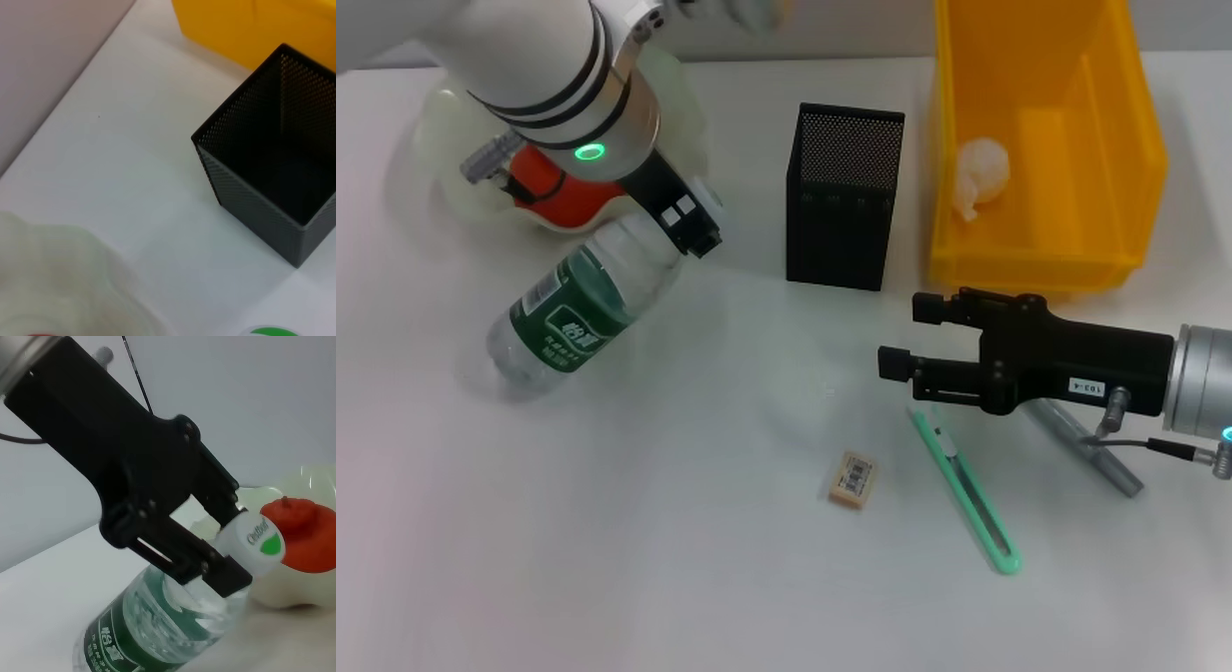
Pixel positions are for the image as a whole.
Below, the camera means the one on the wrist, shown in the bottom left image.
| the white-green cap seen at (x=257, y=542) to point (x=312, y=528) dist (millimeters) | 159 |
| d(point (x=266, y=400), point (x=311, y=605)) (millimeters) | 303 |
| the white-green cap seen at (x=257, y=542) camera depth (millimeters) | 305 |
